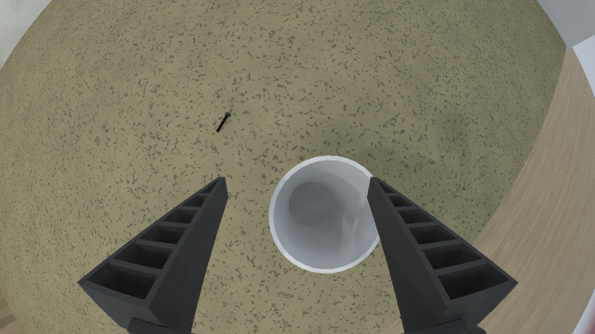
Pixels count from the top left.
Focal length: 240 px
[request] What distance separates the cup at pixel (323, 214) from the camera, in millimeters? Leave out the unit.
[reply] 255
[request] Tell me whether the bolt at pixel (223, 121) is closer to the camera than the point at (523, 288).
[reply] yes
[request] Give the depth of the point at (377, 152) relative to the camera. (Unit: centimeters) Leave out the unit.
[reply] 26.8
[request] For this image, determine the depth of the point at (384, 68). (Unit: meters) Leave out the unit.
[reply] 0.279
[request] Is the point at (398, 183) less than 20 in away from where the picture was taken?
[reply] yes
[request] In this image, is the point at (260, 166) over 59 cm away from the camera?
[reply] no
